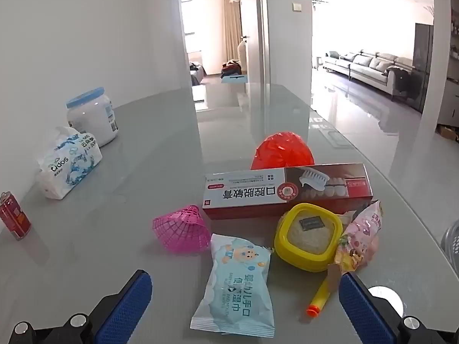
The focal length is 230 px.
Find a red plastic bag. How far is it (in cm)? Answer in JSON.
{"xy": [282, 152], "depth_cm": 32.4}
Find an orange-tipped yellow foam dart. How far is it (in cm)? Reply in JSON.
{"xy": [320, 297], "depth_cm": 21.1}
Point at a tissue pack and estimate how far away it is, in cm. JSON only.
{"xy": [69, 162], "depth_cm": 38.5}
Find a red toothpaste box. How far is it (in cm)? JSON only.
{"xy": [286, 190], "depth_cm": 27.5}
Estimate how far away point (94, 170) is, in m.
0.46
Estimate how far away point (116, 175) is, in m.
0.43
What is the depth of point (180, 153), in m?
0.48
